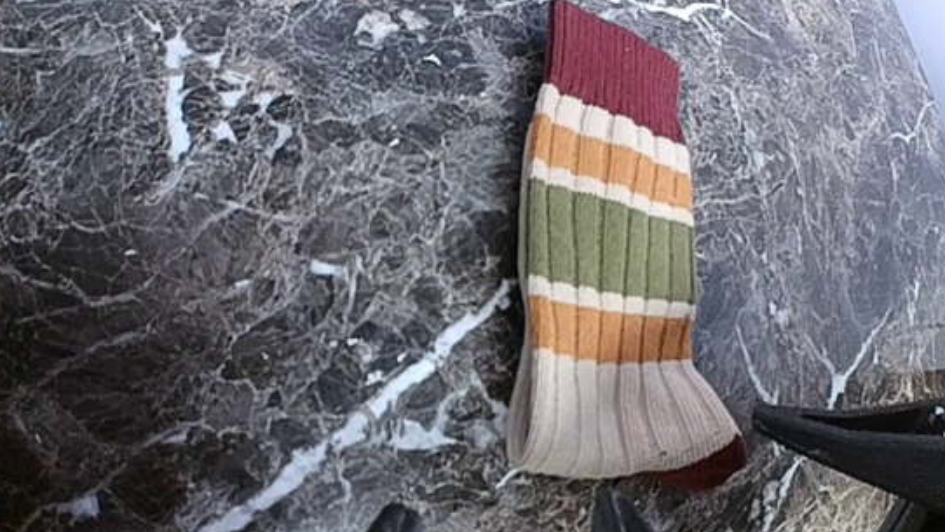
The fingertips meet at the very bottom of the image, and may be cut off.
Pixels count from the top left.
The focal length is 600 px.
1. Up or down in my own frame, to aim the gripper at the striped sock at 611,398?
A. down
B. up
A
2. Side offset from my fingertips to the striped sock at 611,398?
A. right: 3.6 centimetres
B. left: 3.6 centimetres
A
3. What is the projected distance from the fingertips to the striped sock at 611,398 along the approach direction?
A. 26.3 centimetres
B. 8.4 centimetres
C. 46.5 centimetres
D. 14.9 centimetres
B
